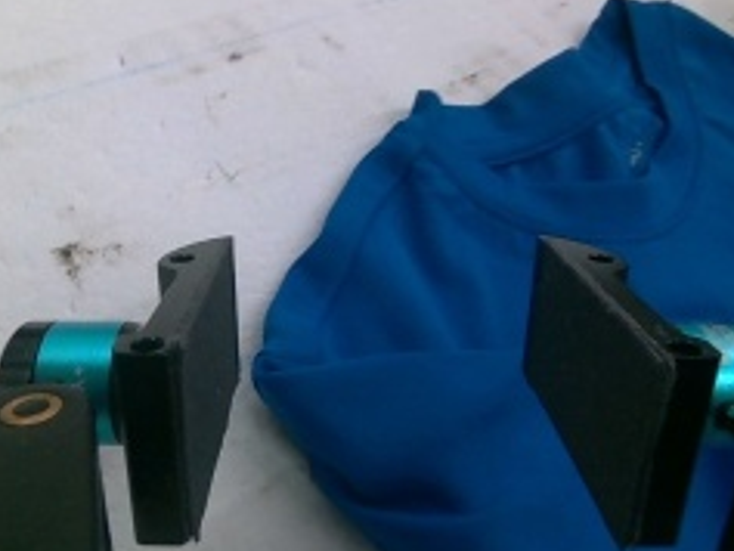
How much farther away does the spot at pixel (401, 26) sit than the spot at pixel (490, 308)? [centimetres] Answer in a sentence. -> From the camera, the spot at pixel (401, 26) is more distant than the spot at pixel (490, 308) by 6 centimeters.
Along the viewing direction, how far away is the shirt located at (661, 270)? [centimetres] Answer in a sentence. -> The distance between the camera and the shirt located at (661, 270) comes out to 19 centimeters.
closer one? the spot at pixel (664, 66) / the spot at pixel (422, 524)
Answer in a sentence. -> Out of the spot at pixel (664, 66) and the spot at pixel (422, 524), closest to the camera is the spot at pixel (422, 524).
